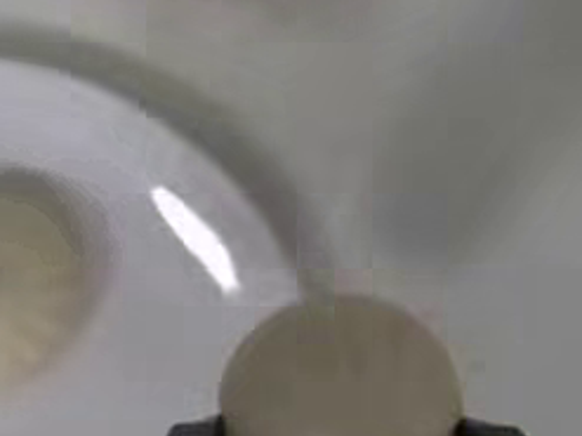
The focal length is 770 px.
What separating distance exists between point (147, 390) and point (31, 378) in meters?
0.057

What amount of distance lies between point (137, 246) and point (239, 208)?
0.058 metres

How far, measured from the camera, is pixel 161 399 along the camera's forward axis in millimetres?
394

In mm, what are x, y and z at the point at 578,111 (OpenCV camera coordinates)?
(175, -64, 469)

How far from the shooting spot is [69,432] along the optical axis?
385mm

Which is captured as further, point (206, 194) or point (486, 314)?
point (486, 314)

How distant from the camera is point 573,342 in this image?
0.464 m

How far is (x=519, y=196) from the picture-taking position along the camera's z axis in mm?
459

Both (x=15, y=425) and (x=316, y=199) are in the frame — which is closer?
(x=15, y=425)

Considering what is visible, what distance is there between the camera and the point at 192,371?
39.5 centimetres

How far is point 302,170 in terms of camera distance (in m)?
0.425

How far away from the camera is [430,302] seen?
0.442 metres

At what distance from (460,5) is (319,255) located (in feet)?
0.551

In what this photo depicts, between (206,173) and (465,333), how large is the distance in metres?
0.177

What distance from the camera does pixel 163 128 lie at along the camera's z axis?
404 mm

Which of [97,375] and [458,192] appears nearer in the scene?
[97,375]

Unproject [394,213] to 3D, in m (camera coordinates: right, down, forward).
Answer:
(0.059, -0.002, 0.438)

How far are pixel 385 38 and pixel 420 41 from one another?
0.022 meters

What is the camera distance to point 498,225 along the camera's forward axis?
0.455 metres

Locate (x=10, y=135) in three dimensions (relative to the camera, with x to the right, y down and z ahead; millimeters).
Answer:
(-131, -38, 366)

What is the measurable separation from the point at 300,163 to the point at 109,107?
105 millimetres
